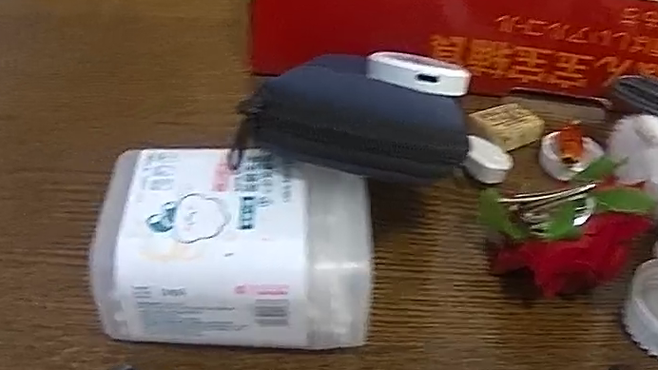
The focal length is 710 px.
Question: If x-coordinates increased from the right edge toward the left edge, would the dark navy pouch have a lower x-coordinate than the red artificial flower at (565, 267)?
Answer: no

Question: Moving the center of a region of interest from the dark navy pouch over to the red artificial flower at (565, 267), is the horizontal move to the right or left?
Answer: right

